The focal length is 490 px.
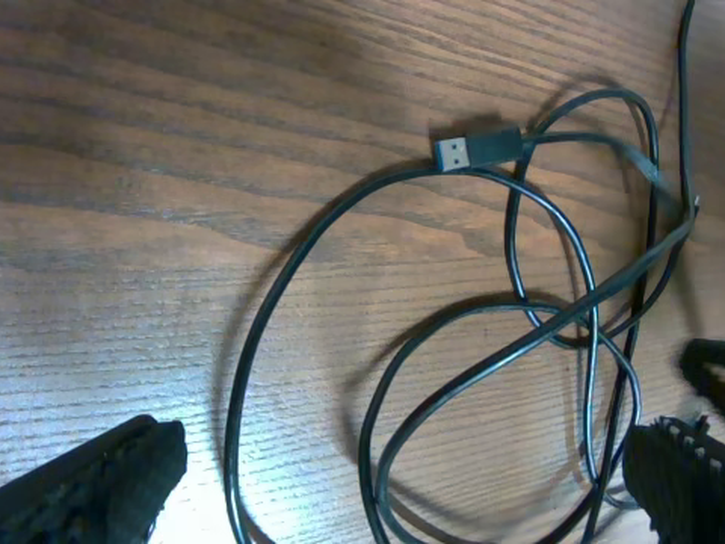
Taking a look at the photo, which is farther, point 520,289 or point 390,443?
point 520,289

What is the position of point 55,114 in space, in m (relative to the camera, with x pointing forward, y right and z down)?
(0.154, -0.091, -0.047)

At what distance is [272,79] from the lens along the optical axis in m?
0.179

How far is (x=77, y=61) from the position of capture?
0.155m

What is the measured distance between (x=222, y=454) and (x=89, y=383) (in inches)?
2.05

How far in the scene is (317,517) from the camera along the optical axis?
205mm

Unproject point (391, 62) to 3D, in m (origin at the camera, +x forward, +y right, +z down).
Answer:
(0.198, 0.012, -0.085)

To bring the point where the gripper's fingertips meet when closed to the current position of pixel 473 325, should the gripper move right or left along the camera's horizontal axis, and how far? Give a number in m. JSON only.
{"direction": "right", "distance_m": 0.045}

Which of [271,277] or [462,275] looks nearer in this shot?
[271,277]

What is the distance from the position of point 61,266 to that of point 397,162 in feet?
0.408

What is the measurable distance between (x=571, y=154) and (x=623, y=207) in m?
0.052

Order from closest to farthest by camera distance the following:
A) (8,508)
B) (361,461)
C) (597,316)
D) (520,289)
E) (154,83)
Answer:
(8,508) → (154,83) → (361,461) → (520,289) → (597,316)

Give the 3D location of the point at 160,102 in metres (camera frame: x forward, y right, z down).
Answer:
(0.165, -0.065, -0.055)

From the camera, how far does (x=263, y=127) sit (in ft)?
0.590

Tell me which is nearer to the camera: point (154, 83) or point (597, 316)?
point (154, 83)

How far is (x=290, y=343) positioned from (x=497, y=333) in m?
0.104

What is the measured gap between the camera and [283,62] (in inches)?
7.10

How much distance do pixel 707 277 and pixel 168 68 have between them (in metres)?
0.341

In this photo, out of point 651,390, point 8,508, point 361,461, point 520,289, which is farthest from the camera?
point 651,390

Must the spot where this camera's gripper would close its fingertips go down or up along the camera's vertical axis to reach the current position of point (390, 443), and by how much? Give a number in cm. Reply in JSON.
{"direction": "down", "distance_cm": 4.1}

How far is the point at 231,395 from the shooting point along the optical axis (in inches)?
7.18

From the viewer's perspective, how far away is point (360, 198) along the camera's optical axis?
0.196 meters

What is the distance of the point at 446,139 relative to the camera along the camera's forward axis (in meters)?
0.213

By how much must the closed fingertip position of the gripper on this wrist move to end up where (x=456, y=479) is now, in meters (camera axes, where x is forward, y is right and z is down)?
(0.140, 0.038, 0.067)

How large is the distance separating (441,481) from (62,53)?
0.728ft

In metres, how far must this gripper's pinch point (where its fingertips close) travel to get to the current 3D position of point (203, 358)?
0.106

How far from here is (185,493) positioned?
181mm
